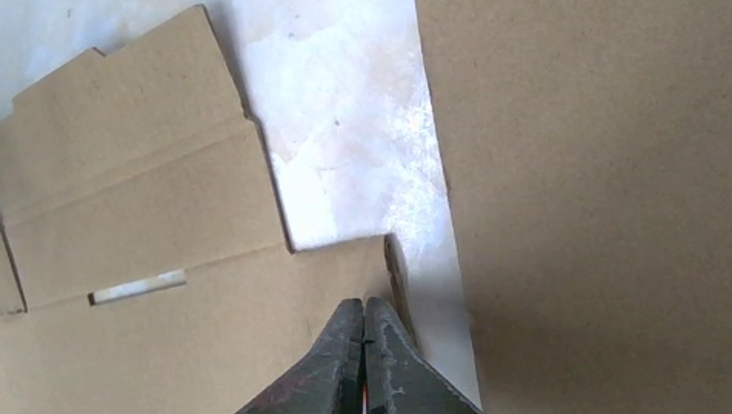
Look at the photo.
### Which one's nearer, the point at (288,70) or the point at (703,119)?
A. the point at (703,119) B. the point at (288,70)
A

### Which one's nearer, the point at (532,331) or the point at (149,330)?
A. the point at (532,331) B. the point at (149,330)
A

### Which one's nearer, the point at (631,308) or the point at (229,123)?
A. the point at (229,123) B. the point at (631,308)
B

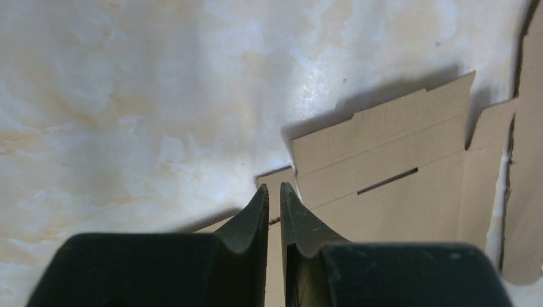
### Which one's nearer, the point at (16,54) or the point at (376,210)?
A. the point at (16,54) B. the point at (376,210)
A

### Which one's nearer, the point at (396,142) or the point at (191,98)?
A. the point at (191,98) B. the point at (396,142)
A

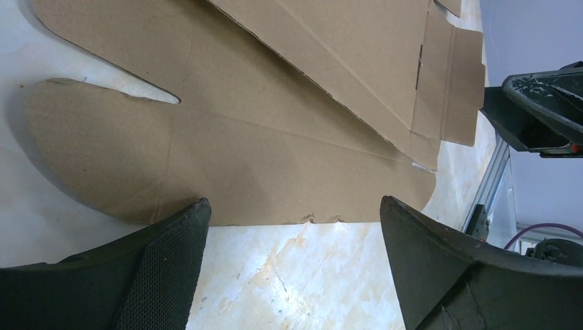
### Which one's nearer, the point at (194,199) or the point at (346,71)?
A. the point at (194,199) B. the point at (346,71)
A

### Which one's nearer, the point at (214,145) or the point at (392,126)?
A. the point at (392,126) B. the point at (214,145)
B

